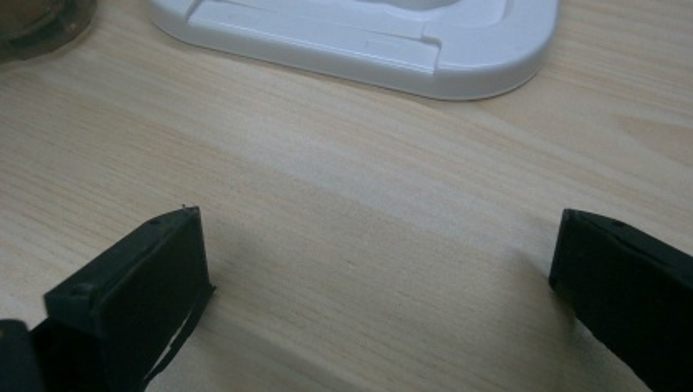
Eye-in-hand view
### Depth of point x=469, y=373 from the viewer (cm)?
~8.6 centimeters

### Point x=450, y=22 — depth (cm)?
~13.5 centimeters

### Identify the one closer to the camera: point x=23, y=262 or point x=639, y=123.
Point x=23, y=262

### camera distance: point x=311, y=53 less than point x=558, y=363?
No

